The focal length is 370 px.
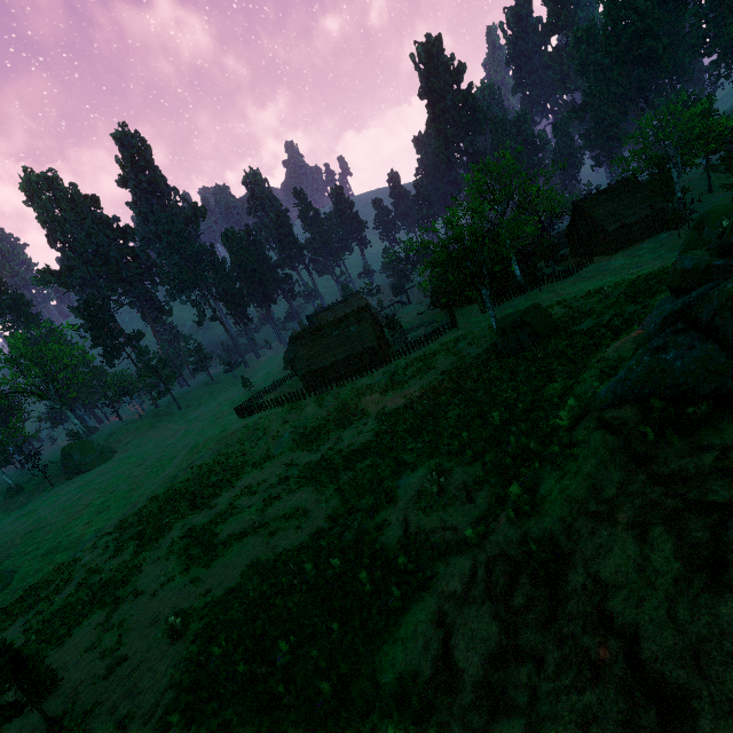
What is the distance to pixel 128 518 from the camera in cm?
3050

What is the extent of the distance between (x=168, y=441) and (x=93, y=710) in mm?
49297

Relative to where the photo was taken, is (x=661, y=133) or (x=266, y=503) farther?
(x=661, y=133)

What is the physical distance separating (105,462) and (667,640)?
7285 cm

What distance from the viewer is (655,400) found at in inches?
243

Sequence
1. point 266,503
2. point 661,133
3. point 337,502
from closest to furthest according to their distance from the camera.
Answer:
point 337,502, point 266,503, point 661,133

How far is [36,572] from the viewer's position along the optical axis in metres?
28.8

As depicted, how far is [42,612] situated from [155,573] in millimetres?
8096

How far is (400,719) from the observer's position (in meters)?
5.97

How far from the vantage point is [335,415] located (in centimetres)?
3322

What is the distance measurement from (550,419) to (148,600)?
19405mm

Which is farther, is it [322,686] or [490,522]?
[490,522]

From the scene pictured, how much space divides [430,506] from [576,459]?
5.57 meters

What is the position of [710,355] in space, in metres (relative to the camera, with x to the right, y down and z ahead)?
(5.34, -0.17, 5.68)

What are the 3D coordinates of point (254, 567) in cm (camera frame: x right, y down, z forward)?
(-470, 846, 1542)

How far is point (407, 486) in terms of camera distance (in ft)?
43.8

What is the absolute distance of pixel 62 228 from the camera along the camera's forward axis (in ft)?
255

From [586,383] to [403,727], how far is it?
9633 mm

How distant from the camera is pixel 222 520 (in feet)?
72.5

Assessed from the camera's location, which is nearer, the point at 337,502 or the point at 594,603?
the point at 594,603

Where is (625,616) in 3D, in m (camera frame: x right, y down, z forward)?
(3.28, 3.16, 4.63)

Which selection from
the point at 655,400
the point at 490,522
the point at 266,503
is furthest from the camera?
the point at 266,503

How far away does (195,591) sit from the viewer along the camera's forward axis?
16.1 metres
